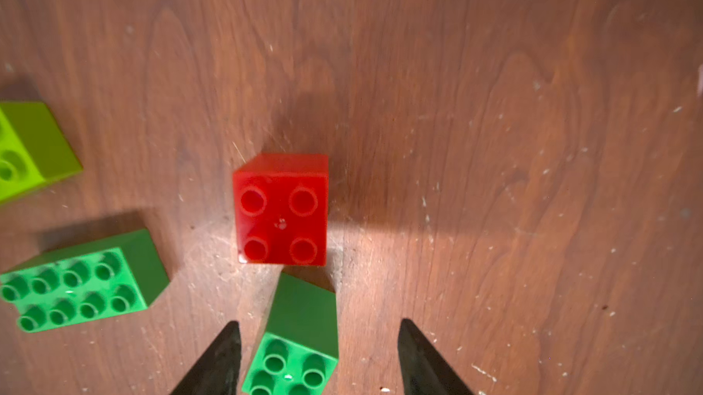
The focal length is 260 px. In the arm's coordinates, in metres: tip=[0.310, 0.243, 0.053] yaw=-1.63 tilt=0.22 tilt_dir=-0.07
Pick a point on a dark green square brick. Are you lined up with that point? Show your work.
Dark green square brick: at (296, 356)
Spot straight below the gripper: (323, 271)
Error right in the picture ≈ -0.010 m
Error up in the picture ≈ -0.014 m
Picture right, in the arm's axes = (cos(yaw), sin(yaw)) = (cos(-1.63), sin(-1.63)) = (-0.059, -0.998)
Picture up, in the arm's axes = (-sin(yaw), cos(yaw)) = (0.998, -0.059)
Move = error right × picture right + error up × picture up = -0.010 × (-0.059, -0.998) + (-0.014) × (0.998, -0.059) = (-0.013, 0.011) m
New position = tip + move = (0.310, 0.243) + (-0.013, 0.011) = (0.297, 0.254) m
Distance to move = √((-0.013)² + 0.011²) = 0.017 m
Lined up (within 0.02 m)? 0.017 < 0.02, so yes
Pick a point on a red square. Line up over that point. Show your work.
Red square: at (282, 210)
Spot straight below the gripper: (323, 271)
Error right in the picture ≈ -0.014 m
Error up in the picture ≈ 0.044 m
Picture right, in the arm's axes = (cos(yaw), sin(yaw)) = (cos(-1.63), sin(-1.63)) = (-0.059, -0.998)
Picture up, in the arm's axes = (-sin(yaw), cos(yaw)) = (0.998, -0.059)
Move = error right × picture right + error up × picture up = -0.014 × (-0.059, -0.998) + 0.044 × (0.998, -0.059) = (0.045, 0.011) m
New position = tip + move = (0.310, 0.243) + (0.045, 0.011) = (0.355, 0.254) m
Distance to move = √(0.045² + 0.011²) = 0.046 m
Lined up before moving (within 0.02 m)? 0.046 ≥ 0.02, so no
